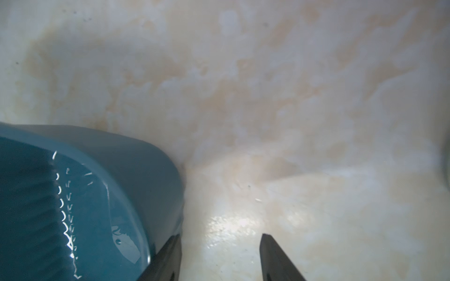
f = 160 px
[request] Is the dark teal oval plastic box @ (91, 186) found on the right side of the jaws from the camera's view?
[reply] no
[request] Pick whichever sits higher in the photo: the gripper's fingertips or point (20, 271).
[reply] the gripper's fingertips
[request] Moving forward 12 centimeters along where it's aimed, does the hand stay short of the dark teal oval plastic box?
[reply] no
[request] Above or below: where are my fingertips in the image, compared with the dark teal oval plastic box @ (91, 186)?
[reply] below
